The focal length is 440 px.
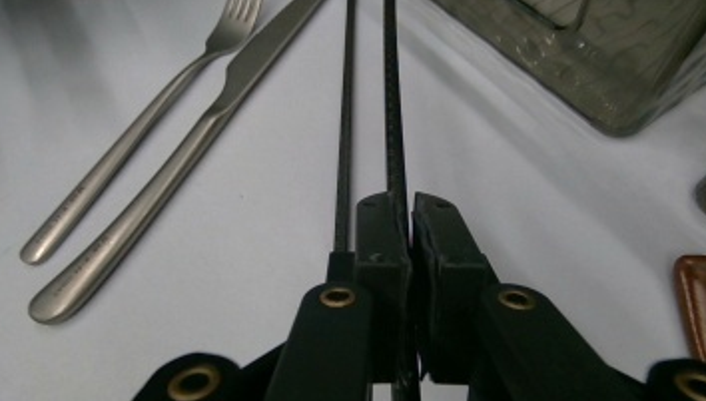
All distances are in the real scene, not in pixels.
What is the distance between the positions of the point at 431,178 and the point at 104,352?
141 millimetres

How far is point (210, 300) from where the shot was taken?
16.5 centimetres

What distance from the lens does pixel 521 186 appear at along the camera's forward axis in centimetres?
16.7

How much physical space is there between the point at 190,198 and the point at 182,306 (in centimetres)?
4.8

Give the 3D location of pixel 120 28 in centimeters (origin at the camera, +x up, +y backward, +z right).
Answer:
(10.3, -26.0, -14.0)

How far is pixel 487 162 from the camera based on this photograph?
17.5 cm

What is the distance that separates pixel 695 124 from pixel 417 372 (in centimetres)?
16.4

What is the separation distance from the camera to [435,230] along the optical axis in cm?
8.3

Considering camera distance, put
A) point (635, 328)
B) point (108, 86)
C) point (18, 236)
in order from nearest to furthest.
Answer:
point (635, 328)
point (18, 236)
point (108, 86)

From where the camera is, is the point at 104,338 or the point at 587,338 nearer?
the point at 587,338

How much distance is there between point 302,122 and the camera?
0.658 feet

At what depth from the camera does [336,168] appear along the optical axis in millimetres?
185

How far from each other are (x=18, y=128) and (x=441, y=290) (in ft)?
0.834

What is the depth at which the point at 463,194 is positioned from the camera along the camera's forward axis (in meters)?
0.170

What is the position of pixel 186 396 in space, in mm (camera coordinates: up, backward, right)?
(-24, -54, -20)

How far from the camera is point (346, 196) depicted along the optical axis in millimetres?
177

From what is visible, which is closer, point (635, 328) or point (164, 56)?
point (635, 328)
